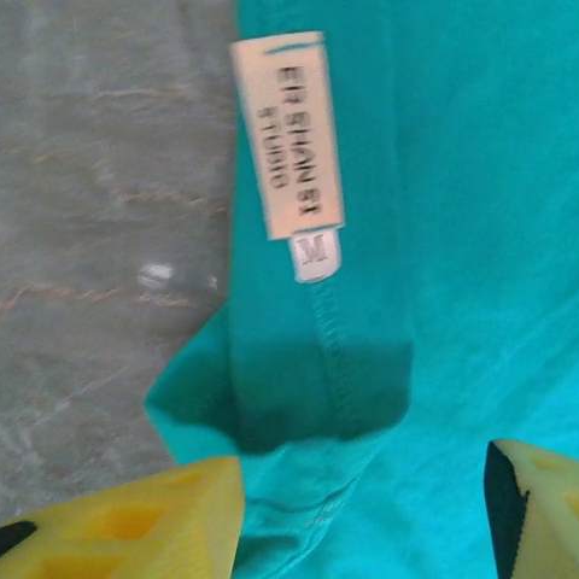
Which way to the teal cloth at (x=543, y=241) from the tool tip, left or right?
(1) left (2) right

(2) right

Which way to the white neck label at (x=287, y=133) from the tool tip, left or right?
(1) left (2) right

(1) left

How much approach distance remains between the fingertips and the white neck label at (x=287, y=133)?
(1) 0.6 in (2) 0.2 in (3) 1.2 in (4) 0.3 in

(3) 1.2 in

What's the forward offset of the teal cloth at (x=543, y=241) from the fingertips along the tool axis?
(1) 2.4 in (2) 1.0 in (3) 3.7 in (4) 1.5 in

(4) 1.5 in

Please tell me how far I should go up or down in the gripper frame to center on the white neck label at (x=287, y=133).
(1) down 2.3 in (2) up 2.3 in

(2) up 2.3 in

